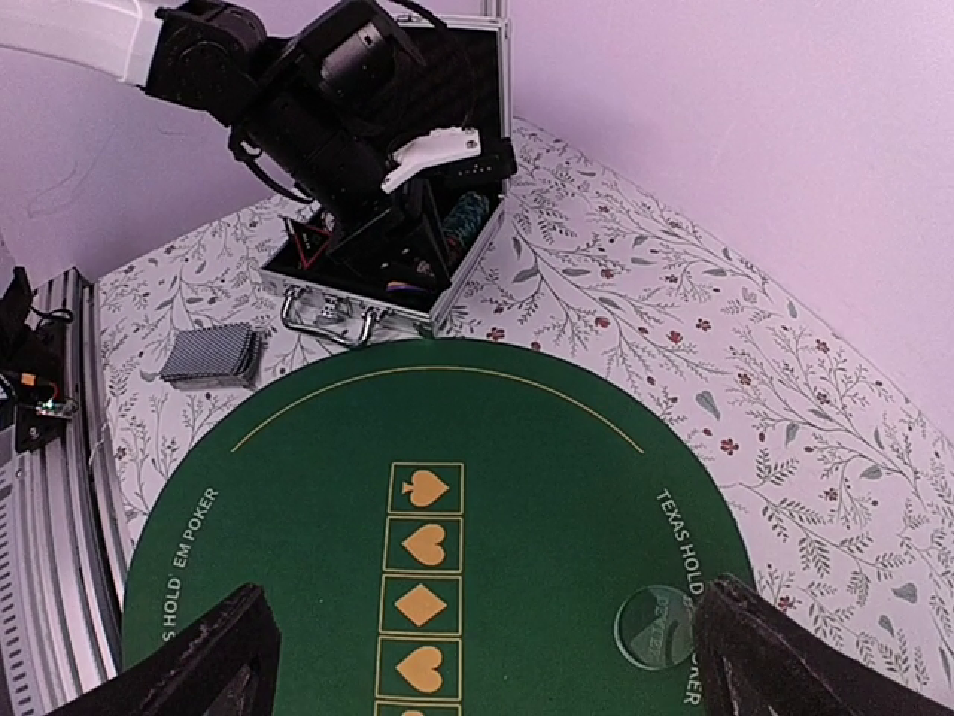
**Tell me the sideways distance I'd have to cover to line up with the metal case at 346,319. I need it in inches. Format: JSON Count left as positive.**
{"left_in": 5.1}

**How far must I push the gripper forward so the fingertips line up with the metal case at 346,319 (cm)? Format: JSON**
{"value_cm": 39.6}

